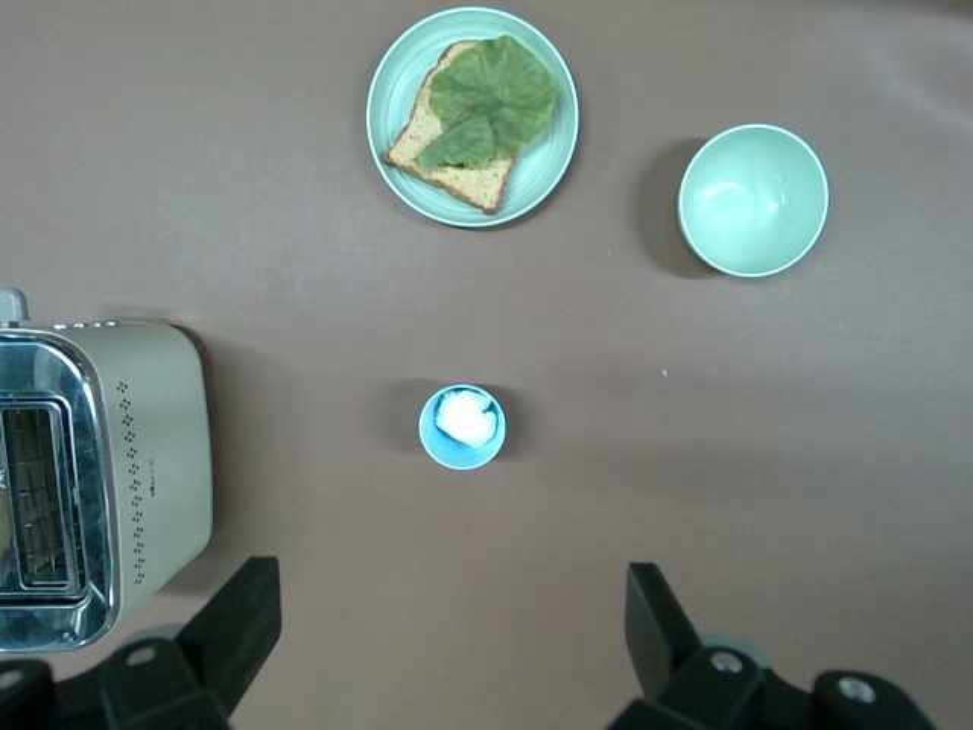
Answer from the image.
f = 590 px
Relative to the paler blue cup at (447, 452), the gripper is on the right.
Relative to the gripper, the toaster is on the left.
